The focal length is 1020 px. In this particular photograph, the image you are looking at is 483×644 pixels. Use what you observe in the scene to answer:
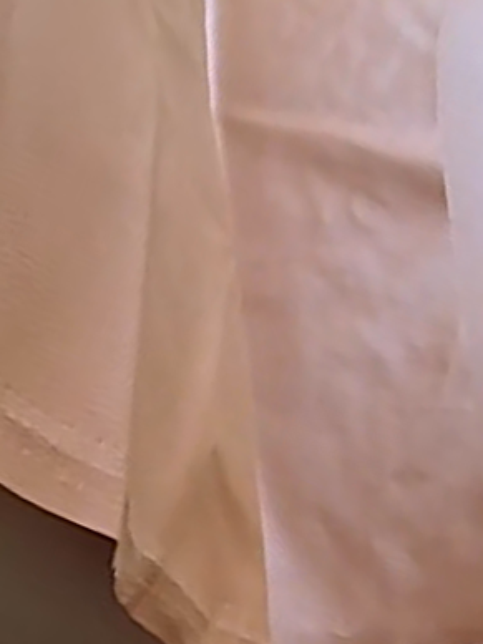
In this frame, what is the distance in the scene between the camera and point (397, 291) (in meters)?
0.38

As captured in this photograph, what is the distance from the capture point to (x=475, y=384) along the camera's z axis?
36.1 cm

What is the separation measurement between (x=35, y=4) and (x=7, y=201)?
0.05 meters

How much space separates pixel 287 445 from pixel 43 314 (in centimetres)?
18.5

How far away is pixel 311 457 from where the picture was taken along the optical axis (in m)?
0.36

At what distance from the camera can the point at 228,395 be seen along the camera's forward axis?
292mm

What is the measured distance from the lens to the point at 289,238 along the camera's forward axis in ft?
1.30

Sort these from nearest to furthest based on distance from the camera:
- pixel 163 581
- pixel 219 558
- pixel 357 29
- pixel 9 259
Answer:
pixel 9 259, pixel 163 581, pixel 219 558, pixel 357 29

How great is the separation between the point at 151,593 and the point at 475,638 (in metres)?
0.15

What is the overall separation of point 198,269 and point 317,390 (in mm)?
96

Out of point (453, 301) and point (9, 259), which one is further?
point (453, 301)

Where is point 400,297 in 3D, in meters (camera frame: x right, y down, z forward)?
(0.060, -0.009, 0.379)

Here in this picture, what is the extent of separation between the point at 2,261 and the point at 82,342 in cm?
3.0

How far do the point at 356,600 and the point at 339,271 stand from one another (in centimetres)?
12.1

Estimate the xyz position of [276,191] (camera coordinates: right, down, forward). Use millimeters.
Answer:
(14, -52, 409)

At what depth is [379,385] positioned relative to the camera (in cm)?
36.5

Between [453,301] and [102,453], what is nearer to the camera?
[102,453]

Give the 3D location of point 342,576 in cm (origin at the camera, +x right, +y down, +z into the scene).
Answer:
(3.4, 8.6, 34.6)

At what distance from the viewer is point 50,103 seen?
0.657ft

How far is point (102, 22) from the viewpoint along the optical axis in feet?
0.78

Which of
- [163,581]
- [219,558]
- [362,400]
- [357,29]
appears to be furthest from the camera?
[357,29]

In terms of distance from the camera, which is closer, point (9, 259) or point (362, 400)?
point (9, 259)

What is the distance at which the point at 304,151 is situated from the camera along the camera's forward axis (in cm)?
41.5
